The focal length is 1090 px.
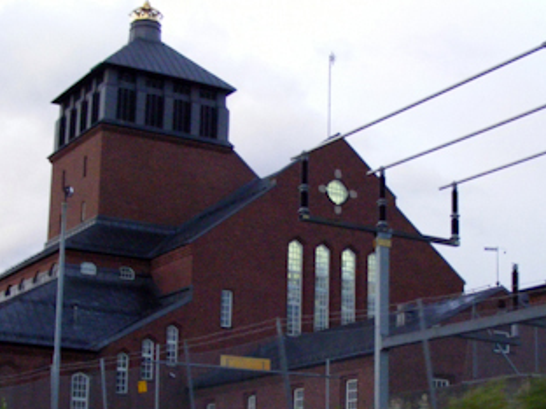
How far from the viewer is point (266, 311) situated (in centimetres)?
6614

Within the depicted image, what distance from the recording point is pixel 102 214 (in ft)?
246

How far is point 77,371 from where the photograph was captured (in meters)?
35.7

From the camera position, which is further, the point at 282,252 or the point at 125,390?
the point at 282,252

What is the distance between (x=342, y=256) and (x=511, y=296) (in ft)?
186

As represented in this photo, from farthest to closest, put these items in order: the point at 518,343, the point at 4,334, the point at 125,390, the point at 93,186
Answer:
the point at 93,186 > the point at 4,334 > the point at 125,390 > the point at 518,343

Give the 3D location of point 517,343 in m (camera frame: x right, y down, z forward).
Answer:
(2.88, 1.64, 12.75)

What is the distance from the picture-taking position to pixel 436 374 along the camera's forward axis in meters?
13.4

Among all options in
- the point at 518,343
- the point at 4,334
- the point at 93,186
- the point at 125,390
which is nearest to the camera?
the point at 518,343

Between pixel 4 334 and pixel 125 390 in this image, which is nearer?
pixel 125 390

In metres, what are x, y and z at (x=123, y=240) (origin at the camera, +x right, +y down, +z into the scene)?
(-10.05, 2.42, 73.41)

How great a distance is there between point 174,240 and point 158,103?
11.6 metres

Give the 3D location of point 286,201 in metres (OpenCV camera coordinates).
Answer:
(0.82, -0.15, 68.63)

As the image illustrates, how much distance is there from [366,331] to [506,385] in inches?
1081

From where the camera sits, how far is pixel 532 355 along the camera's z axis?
12.3m

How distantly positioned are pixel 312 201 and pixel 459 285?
506 inches

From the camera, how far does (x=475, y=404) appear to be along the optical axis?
10763mm

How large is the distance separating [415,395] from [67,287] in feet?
179

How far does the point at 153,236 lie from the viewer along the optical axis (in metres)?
75.3

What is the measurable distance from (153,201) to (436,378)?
6436 centimetres

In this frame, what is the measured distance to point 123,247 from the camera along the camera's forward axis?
7231 cm

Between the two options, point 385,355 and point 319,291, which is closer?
point 385,355

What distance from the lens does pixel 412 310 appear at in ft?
46.1
